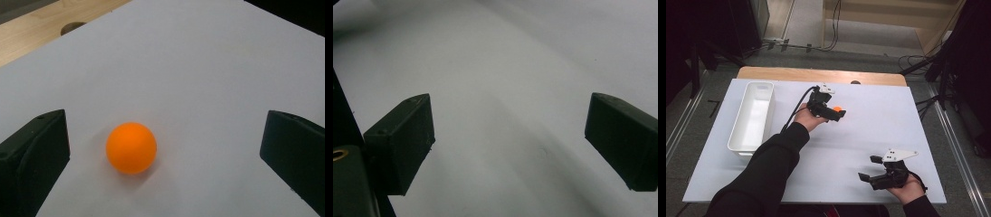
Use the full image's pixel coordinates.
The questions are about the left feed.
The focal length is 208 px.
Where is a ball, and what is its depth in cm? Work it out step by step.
Pixel: (131, 147)
Endpoints: (131, 122), (131, 174)
Apparent span = 174 - 122 = 52 px
Real span ~ 3.9 cm
Depth = focal length * real span / apparent span = 208 * 3.9 / 52 = 15.6 cm
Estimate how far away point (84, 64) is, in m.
0.238
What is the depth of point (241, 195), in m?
0.172
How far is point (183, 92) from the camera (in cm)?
22.8
